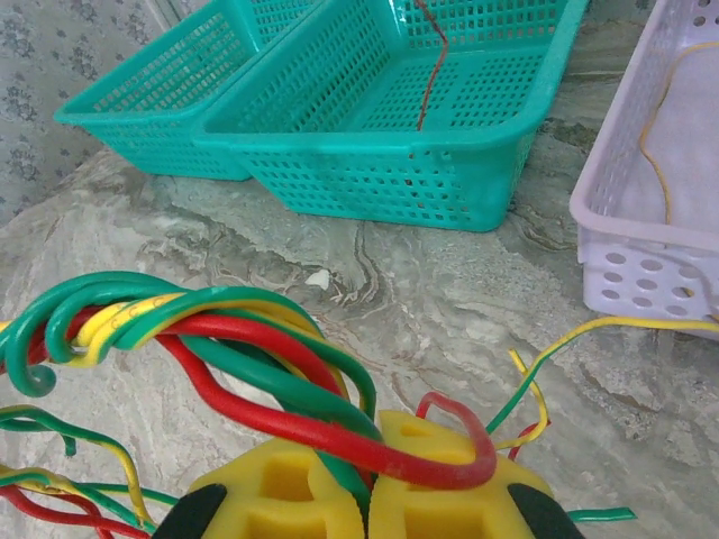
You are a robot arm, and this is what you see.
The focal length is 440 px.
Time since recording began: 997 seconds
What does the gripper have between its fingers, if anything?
a bundle of coloured wires

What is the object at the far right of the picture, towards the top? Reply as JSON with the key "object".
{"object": "pale purple plastic basket"}

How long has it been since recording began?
It has been 997 seconds since recording began.

What is the depth value of the spot at pixel (x=347, y=331)? Answer in a sentence.
The spot at pixel (x=347, y=331) lies at roughly 298 mm from the camera.

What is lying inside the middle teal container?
a thin red wire

